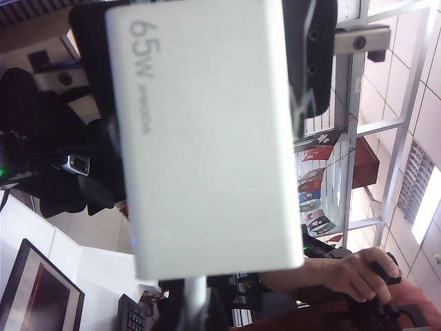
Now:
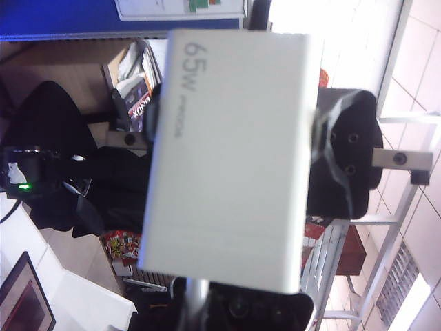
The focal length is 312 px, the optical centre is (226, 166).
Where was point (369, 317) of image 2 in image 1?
[393, 218]
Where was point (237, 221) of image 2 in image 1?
moved
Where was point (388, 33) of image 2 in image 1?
out of view
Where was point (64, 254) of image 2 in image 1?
[90, 233]
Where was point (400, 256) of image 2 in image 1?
[413, 154]
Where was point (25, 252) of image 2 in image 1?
[25, 239]
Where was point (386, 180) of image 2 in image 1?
[388, 82]
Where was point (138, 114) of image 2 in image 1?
hidden
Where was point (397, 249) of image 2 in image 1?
[408, 148]
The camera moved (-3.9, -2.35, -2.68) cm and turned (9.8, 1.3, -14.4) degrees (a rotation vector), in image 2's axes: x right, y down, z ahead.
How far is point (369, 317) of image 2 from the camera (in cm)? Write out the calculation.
Same point in image 1: (393, 218)
Lens distortion: small
Without the rotation = (393, 218) rotated by (-9.8, -1.3, 14.4) degrees = (367, 315)
Disparity in x = 367 − 369 = -2 px, too small to triangulate
Depth by eye ≈ 380.3 cm
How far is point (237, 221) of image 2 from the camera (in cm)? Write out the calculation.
Same point in image 1: it moved, so can't triangulate
Depth by eye ≈ 7.9 cm
